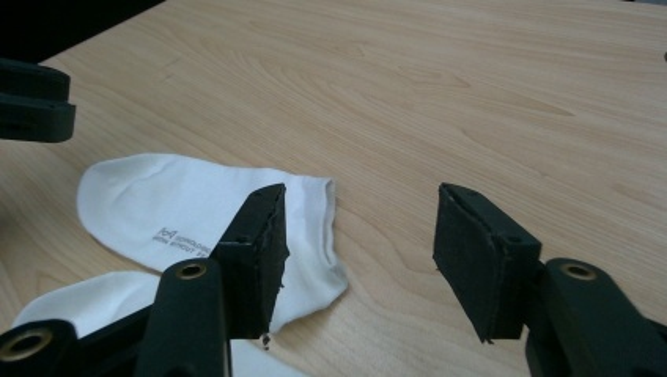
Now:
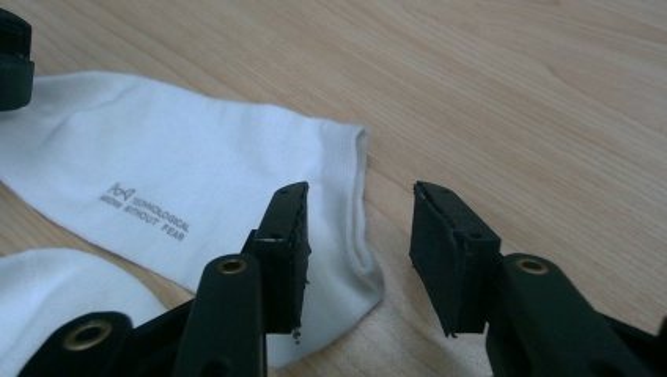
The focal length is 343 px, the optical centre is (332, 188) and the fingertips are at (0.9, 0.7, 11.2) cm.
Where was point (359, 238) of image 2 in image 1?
[328, 248]
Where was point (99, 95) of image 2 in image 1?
[150, 169]
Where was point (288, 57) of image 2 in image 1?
[281, 134]
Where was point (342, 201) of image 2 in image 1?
[317, 225]
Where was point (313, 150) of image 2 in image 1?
[299, 196]
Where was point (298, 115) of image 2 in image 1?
[287, 174]
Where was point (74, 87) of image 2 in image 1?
[131, 165]
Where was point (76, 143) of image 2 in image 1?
[135, 202]
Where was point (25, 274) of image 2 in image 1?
[106, 289]
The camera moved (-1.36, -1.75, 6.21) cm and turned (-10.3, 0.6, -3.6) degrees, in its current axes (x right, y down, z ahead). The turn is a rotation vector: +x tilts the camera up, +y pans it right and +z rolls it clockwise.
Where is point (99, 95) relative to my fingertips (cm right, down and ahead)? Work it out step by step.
Match in image 1: (150, 169)
Lens distortion: small
With the camera's turn undone = (150, 169) rotated by (10.3, -0.6, 3.6) degrees = (143, 93)
Disparity in x = 143 − 99 = 44 px
Pixels from centre = 143 − 332 = -189 px
Depth = (focal length × move right − pixels from centre × move ahead) ÷ disparity = (343 × (-1.36) − (-189) × 6.21) ÷ 44 = (-466.48 − (-1173.69)) ÷ 44 = 707.21 ÷ 44 = 16.1 cm
Right of the camera = (x − centre x) × depth ÷ focal length = (99 − 332) × 16.1 ÷ 343 = -10.9 cm
Down from the camera = (y − centre y) × depth ÷ focal length = (95 − 188) × 16.1 ÷ 343 = -4.4 cm
From the fingertips = (right, down, depth) − fingertips = (-10.9, -4.4, 16.1) − (0.9, 0.7, 11.2) = (-11.8, -5.1, 4.9) cm
Between the fingers? no
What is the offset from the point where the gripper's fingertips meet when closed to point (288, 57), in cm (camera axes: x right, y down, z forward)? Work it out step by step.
Match in image 1: (281, 134)
Lens distortion: small
With the camera's turn undone = (281, 134) rotated by (10.3, -0.6, 3.6) degrees = (280, 65)
Disparity in x = 280 − 288 = -8 px, too small to triangulate
Depth ≈ 17.8 cm
Right of the camera = (x − centre x) × depth ÷ focal length = (288 − 332) × 17.8 ÷ 343 = -2.3 cm
Down from the camera = (y − centre y) × depth ÷ focal length = (57 − 188) × 17.8 ÷ 343 = -6.8 cm
From the fingertips = (right, down, depth) − fingertips = (-2.3, -6.8, 17.8) − (0.9, 0.7, 11.2) = (-3.2, -7.5, 6.6) cm
Between the fingers? no
